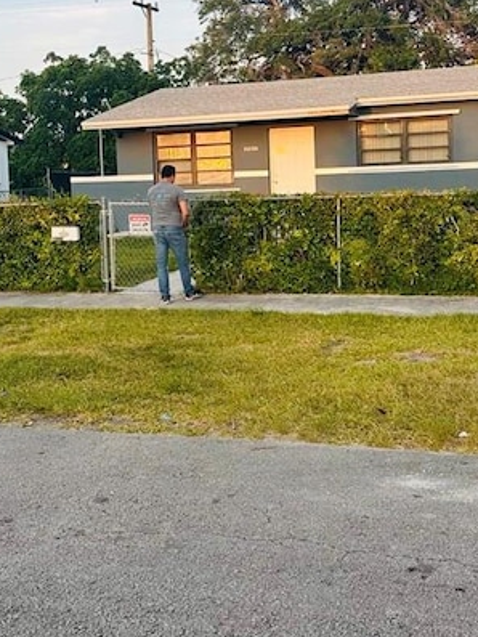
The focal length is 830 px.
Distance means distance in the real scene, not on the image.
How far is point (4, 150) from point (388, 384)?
30.1 metres

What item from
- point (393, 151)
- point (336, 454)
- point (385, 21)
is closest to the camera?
point (336, 454)

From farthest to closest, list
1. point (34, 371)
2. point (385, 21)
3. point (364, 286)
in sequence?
point (385, 21) → point (364, 286) → point (34, 371)

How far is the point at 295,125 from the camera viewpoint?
66.9 feet

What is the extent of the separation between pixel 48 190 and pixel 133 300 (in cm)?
2449

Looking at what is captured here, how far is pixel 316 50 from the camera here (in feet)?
128

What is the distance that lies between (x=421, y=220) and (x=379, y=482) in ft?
20.4

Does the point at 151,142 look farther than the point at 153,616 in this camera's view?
Yes

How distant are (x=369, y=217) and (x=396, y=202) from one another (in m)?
0.38

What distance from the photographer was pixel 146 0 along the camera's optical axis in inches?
1491

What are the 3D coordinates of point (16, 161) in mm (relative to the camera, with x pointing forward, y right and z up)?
(36337, -10023, 7083)

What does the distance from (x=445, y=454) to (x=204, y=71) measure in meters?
38.7

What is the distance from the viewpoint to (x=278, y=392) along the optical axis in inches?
245

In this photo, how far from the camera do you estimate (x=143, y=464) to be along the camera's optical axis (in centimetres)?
486

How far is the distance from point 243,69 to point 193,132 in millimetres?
20943

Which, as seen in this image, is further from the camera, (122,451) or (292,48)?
(292,48)

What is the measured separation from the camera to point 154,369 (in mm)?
6978

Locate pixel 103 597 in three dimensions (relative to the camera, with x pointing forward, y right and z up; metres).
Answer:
(3.33, -0.53, -1.06)

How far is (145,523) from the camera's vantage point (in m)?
4.05

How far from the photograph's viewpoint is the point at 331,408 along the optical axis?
581 centimetres

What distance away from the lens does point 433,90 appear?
19.3m

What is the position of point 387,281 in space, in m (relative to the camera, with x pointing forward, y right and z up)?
(10.52, 1.84, 0.49)

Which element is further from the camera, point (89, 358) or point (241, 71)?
point (241, 71)
